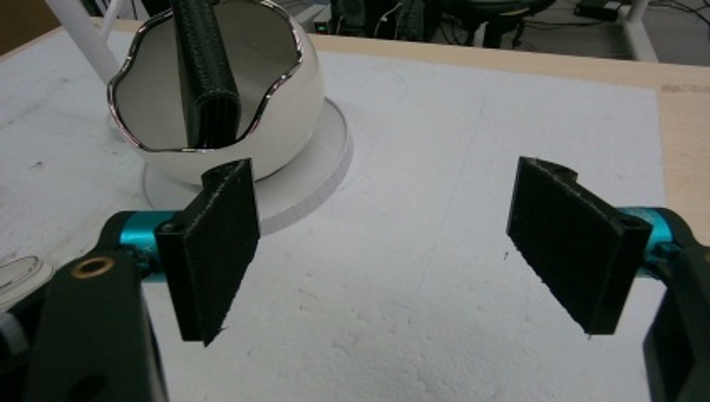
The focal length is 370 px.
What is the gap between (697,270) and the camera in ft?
0.22

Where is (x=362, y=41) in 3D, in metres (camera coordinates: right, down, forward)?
(0.010, -0.196, 0.446)

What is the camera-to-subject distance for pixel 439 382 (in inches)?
6.77

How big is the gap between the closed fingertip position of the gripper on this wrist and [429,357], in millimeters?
102

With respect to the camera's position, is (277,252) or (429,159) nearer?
(277,252)

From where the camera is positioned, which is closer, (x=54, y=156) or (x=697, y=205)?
(x=697, y=205)

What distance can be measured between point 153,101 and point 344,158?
141mm

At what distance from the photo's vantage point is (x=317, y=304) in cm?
20.7

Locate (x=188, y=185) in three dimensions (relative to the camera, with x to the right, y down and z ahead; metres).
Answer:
(-0.123, -0.011, 0.268)

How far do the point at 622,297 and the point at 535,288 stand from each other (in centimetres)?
13.0

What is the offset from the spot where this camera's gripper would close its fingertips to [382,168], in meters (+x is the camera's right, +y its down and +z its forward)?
(0.012, -0.031, 0.161)

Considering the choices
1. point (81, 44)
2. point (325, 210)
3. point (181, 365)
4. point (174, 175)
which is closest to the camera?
point (181, 365)

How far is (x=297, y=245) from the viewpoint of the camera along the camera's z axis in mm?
236

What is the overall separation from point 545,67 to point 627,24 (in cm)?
151.6

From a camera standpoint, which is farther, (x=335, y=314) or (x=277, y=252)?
(x=277, y=252)

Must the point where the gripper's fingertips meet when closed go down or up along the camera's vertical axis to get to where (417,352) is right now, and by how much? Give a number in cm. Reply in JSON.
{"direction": "down", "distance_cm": 7.0}

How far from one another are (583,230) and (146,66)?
10.87 inches

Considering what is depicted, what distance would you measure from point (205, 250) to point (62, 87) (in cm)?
50.9

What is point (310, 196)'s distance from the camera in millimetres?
248

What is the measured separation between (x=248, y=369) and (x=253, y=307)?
0.03m

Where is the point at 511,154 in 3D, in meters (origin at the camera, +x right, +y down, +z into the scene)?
(0.115, -0.033, 0.266)

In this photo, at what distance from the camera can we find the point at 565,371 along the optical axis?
0.553ft

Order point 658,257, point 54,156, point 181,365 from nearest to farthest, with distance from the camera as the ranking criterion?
1. point 658,257
2. point 181,365
3. point 54,156

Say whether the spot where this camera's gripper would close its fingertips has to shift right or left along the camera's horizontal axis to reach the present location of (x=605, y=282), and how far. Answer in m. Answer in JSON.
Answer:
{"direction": "right", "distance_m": 0.043}

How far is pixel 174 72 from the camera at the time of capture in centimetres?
26.4

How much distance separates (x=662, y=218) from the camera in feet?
0.27

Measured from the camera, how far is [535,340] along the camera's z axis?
0.587 ft
